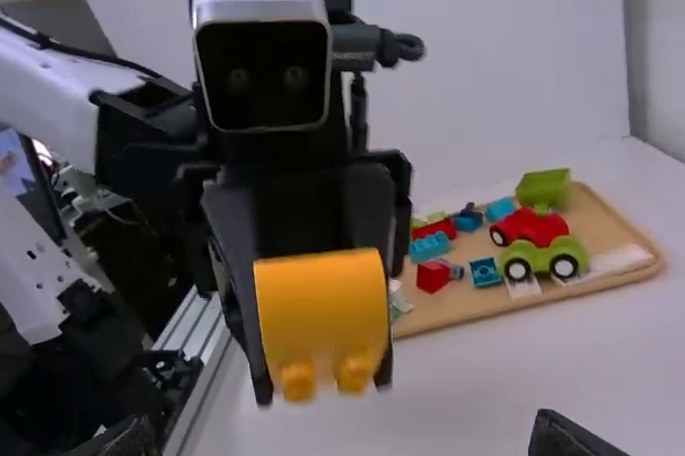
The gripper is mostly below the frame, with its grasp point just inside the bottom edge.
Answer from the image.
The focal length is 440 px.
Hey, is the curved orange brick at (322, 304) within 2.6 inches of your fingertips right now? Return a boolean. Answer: True
